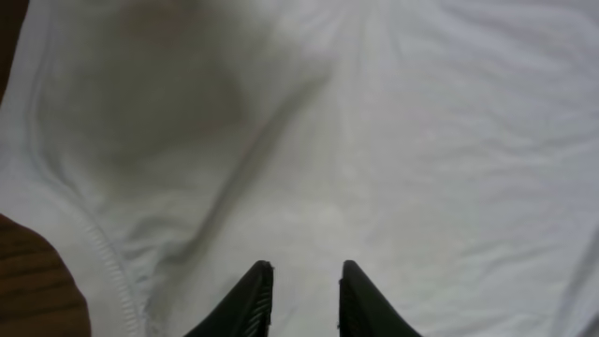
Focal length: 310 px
Find the depth of the spot at pixel (551,166).
1) 461 mm
2) 222 mm
=> 2
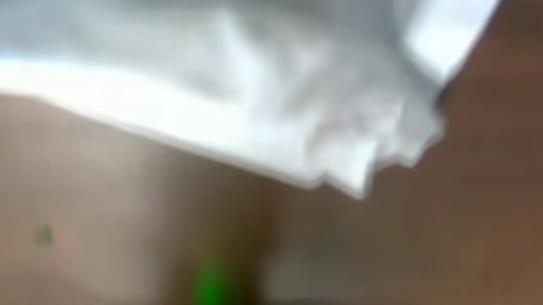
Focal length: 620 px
Find the depth of the spot at pixel (102,144).
1) 613 mm
2) 352 mm
3) 202 mm
4) 116 mm
=> 3
